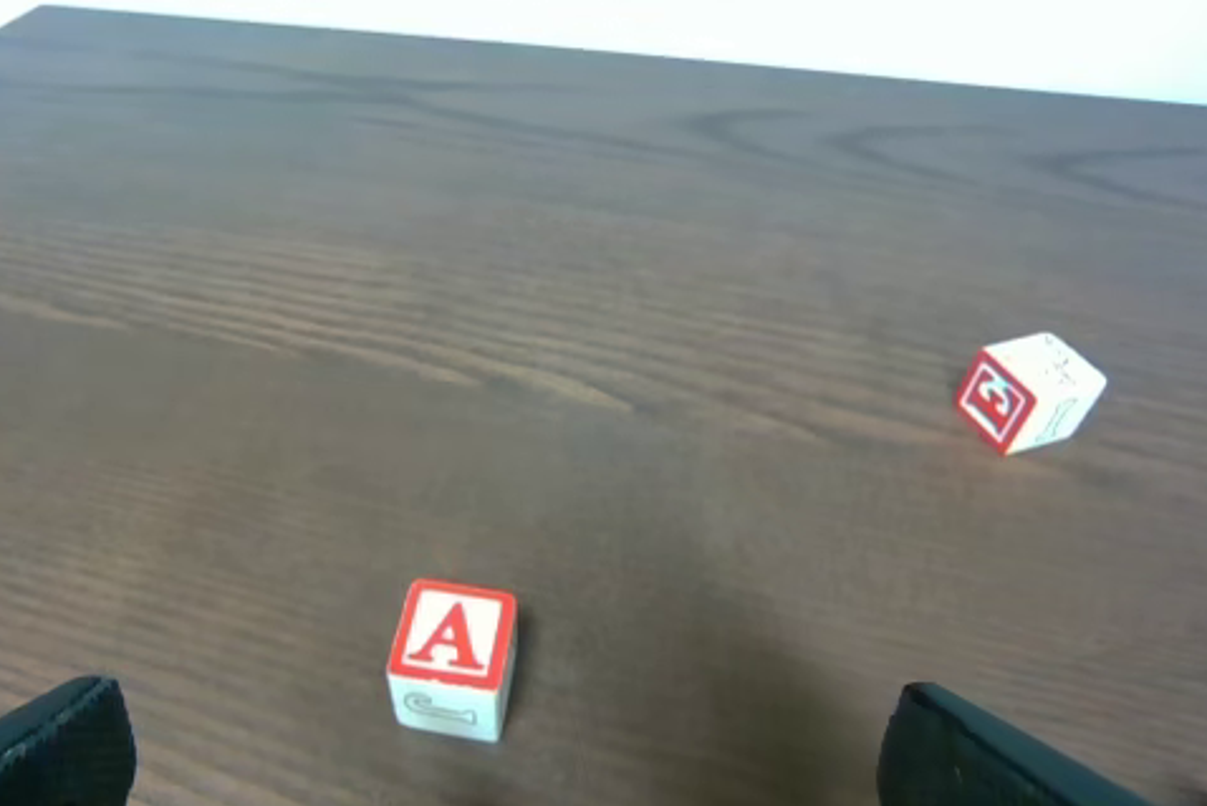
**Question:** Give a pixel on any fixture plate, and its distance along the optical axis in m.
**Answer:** I can't see the fixture plate here.

